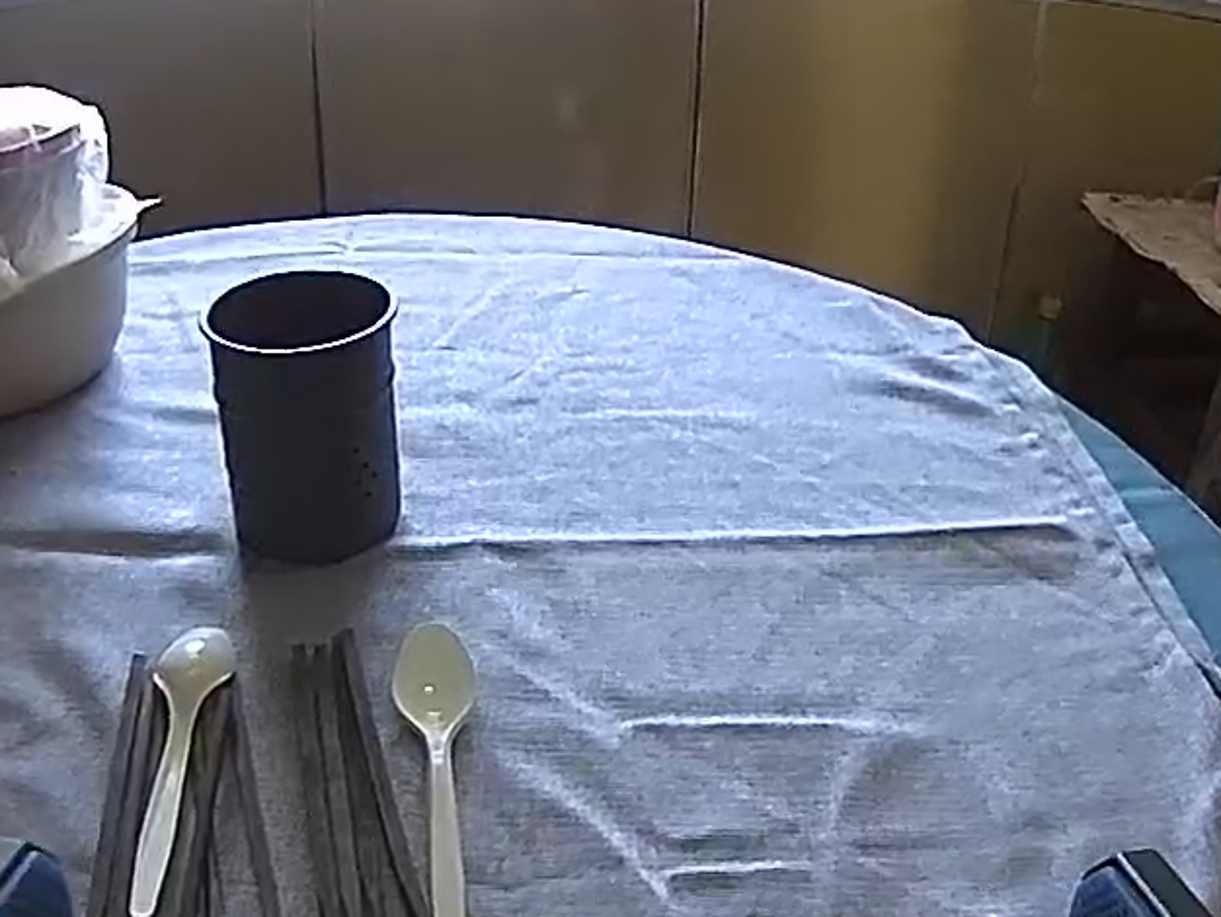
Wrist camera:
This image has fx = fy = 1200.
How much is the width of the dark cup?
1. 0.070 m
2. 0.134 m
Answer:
1.
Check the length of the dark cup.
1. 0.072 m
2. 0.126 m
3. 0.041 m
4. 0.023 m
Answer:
2.
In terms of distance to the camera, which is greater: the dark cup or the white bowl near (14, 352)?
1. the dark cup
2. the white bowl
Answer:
2.
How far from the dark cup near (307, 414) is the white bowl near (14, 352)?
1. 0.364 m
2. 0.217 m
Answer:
2.
